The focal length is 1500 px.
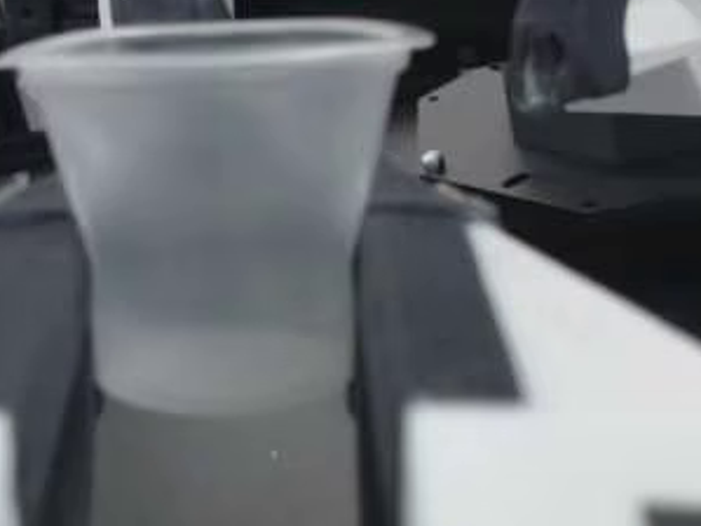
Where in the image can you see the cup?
[214, 210]

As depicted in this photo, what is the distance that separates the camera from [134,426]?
529mm

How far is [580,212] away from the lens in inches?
22.94

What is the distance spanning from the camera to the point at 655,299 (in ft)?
1.786

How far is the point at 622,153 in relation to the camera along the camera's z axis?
2.007 feet

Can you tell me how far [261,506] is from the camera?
0.468 metres

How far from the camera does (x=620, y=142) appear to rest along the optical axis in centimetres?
60.9

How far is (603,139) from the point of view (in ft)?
2.010

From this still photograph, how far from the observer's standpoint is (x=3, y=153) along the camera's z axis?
0.986 metres

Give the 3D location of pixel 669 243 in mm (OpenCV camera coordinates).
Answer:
(121, -8, 584)
